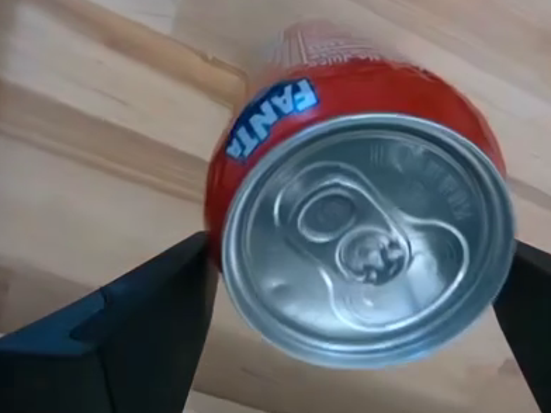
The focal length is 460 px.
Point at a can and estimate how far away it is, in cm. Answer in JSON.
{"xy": [360, 226], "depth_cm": 8.3}
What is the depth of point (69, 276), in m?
0.22
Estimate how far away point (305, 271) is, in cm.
8.5
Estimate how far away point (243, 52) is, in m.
0.19
